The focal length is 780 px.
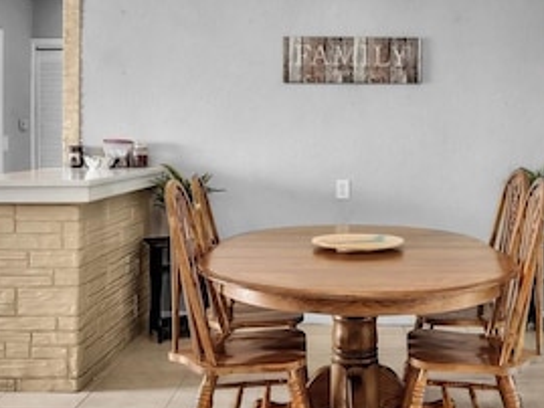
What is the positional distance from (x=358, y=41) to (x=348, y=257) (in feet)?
7.83

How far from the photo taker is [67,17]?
16.7 feet

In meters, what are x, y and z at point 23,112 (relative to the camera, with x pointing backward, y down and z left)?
(-6.88, -0.79, 2.11)

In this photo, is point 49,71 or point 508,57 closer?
point 508,57

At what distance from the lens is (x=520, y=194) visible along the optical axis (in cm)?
325

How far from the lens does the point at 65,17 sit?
510 centimetres

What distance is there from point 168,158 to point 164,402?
6.36ft

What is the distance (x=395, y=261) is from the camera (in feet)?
9.33

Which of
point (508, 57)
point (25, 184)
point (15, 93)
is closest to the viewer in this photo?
point (25, 184)

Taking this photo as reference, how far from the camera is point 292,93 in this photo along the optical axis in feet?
16.5

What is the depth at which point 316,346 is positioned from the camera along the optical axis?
15.0ft

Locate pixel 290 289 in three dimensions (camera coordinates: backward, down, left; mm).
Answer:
(-2398, 263, -61)

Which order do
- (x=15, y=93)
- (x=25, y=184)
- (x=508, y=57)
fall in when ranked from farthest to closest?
(x=15, y=93) → (x=508, y=57) → (x=25, y=184)

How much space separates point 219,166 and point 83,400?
6.23 ft

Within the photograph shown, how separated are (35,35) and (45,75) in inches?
14.0

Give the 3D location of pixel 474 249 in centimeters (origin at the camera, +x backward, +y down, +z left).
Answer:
(-315, 19, -84)

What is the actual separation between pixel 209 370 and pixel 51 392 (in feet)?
4.61

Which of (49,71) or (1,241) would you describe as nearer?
(1,241)

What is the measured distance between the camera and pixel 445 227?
4.97 metres

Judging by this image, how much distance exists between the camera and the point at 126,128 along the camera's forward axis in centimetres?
512

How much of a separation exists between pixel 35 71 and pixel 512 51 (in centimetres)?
420

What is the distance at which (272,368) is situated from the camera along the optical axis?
2667mm

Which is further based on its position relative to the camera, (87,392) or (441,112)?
(441,112)
